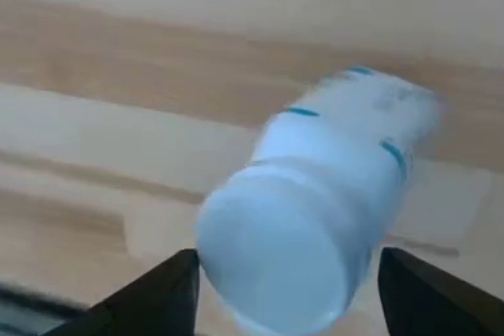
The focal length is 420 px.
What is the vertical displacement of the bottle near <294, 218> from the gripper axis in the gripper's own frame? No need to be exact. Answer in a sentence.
In the end effector frame, the vertical misalignment between the approach axis and the bottle near <294, 218> is 2 centimetres up.

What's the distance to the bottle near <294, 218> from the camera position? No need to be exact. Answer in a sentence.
Seen from the camera, the bottle near <294, 218> lies at a depth of 9 centimetres.

